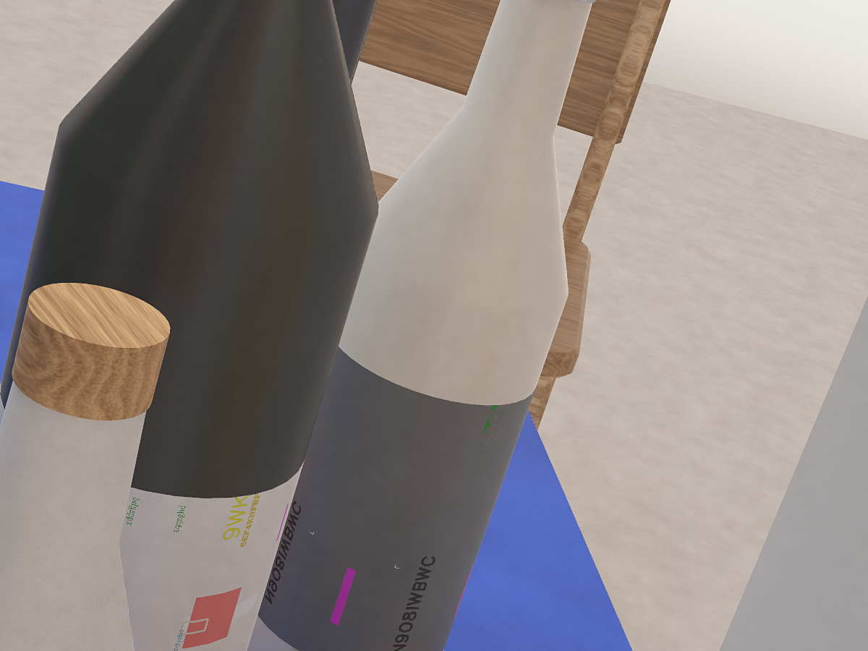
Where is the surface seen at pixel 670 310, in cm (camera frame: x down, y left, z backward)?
(-2.9, -46.5, -349.5)

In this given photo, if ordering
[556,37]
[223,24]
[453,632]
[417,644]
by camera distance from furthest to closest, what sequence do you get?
1. [453,632]
2. [417,644]
3. [556,37]
4. [223,24]

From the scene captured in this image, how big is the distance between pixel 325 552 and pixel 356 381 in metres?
0.064

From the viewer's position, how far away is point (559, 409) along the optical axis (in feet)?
9.458

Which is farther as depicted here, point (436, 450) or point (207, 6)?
point (436, 450)

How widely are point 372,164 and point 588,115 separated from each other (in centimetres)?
170.7

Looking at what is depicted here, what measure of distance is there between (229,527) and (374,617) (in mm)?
151

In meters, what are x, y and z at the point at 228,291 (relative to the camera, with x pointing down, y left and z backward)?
(-0.009, 0.052, -0.445)

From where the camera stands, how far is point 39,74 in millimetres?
3690

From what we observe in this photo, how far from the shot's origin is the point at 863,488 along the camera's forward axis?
115.8cm

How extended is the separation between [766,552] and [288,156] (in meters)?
0.895

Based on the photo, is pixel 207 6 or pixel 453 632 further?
pixel 453 632

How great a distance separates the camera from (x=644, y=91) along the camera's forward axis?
524.9cm

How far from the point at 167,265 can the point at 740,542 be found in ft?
7.441

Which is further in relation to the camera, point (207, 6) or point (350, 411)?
point (350, 411)

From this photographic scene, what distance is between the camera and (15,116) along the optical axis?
11.178 ft

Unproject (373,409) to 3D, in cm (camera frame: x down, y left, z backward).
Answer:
(2.8, 2.0, -59.4)

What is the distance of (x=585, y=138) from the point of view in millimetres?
4536

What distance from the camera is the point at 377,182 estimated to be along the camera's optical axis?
84.79 inches

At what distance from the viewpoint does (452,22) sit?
2103mm

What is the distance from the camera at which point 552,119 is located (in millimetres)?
582

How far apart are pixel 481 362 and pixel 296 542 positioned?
98 millimetres

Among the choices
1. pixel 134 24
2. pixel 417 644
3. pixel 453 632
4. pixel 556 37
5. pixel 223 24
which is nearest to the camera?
pixel 223 24
